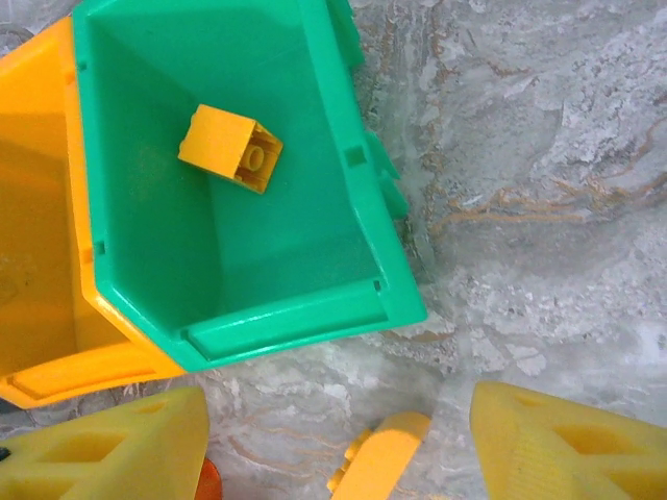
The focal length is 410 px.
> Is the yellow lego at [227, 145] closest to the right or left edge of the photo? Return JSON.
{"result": "left"}
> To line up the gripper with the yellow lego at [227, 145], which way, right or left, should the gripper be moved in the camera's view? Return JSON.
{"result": "left"}
